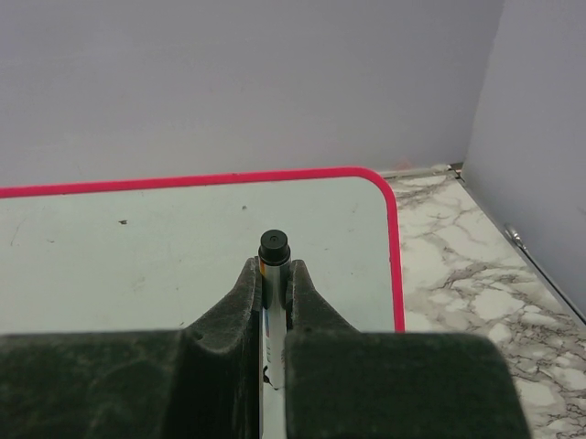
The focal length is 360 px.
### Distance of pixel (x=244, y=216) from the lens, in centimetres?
20.5 centimetres.

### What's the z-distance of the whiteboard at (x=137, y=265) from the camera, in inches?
8.0 inches.

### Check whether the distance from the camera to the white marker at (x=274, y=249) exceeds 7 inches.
No.

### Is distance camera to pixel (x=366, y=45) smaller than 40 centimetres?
No.

